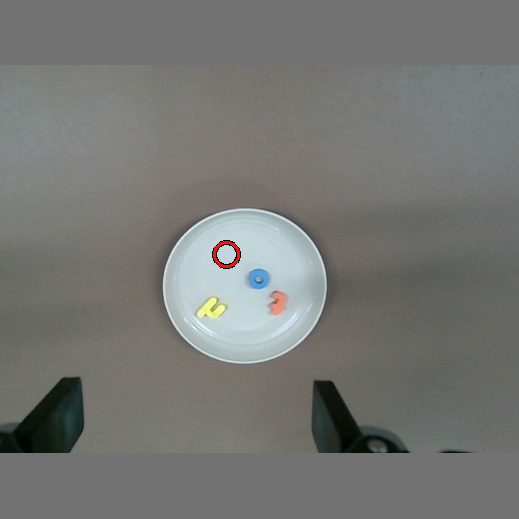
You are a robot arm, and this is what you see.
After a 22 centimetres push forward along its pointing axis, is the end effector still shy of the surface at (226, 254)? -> Yes.
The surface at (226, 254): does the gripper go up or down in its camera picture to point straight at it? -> Up.
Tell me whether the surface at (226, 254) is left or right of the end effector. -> Right.
